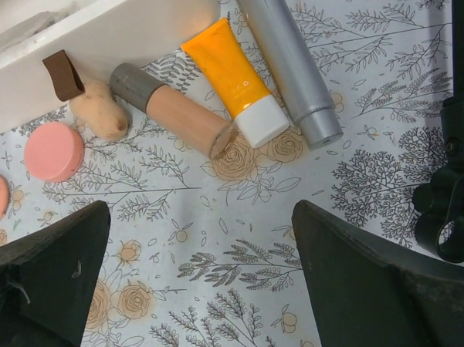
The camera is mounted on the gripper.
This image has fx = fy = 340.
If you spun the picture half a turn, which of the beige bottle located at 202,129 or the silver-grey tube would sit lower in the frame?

the silver-grey tube

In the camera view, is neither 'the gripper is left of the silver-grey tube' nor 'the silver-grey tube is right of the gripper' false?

yes

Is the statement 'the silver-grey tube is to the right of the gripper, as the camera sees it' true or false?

true

